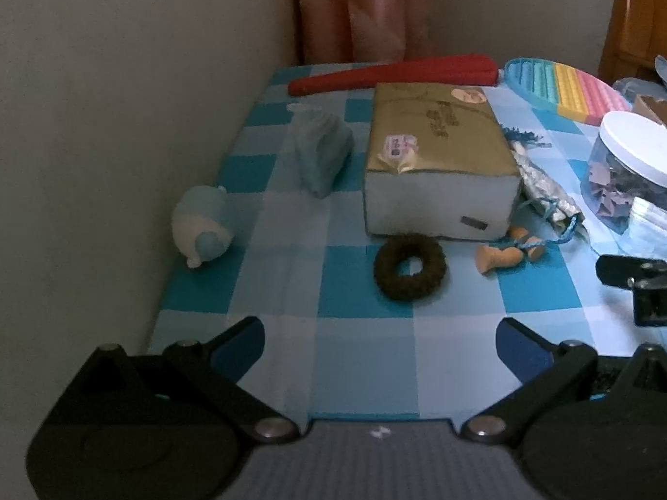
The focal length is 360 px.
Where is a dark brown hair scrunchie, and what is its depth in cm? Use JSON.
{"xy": [396, 286], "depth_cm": 20.2}
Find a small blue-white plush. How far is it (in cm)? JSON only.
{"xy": [202, 218], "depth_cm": 20.1}
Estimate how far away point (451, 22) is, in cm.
99.2
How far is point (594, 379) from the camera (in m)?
0.075
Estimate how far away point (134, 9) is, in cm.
14.6
